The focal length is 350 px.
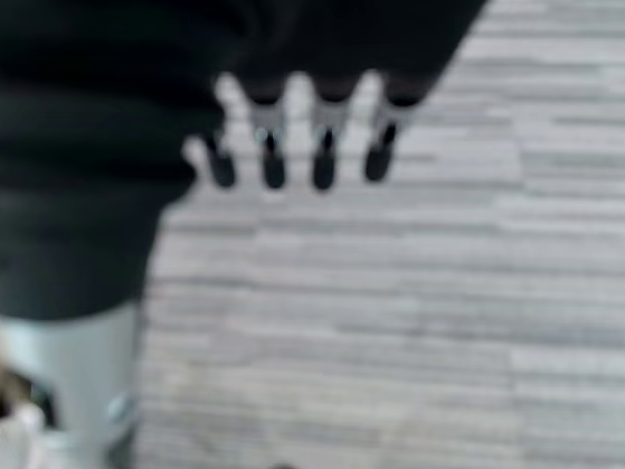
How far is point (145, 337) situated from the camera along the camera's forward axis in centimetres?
62.7

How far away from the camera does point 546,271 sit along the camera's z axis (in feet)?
1.997

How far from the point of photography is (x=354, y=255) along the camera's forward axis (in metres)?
0.648

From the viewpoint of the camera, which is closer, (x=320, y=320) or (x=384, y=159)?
(x=384, y=159)

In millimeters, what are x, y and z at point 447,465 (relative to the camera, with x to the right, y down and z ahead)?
(198, 337, 509)

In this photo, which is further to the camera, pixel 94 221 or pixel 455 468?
pixel 455 468

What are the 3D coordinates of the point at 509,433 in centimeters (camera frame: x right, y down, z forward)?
(29.1, 29.5, 51.8)

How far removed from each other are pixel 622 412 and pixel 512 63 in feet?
2.268

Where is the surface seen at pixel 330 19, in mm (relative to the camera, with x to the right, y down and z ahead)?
(4, -45, 77)

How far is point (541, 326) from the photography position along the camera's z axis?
576 mm

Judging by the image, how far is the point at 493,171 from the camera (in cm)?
69.2

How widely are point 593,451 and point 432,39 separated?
0.666m

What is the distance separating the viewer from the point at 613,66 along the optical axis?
0.763m

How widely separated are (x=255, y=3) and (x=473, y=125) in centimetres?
77.2

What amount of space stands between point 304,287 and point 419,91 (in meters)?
0.552

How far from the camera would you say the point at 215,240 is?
2.265 feet

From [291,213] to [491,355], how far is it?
42.5 centimetres

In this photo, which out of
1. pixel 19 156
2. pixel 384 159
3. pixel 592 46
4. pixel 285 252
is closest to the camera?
pixel 19 156

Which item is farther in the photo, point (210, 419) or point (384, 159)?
point (210, 419)

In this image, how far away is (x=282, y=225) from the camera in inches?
27.11

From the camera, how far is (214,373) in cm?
58.8

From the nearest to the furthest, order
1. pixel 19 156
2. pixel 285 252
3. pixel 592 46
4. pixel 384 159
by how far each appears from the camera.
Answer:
pixel 19 156, pixel 384 159, pixel 285 252, pixel 592 46

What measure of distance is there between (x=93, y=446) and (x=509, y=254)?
0.640 meters
